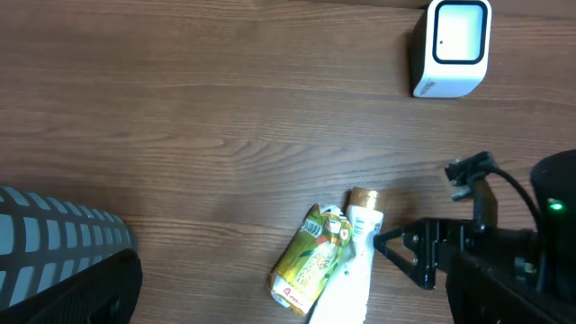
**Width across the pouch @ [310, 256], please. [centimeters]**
Approximately 6.7 cm

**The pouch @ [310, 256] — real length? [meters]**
Approximately 0.133 m

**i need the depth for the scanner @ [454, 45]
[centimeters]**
Approximately 39.9 cm

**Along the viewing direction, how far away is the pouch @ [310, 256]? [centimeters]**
Approximately 36.6 cm

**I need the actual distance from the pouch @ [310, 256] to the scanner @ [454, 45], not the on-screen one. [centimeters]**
Approximately 34.6 cm

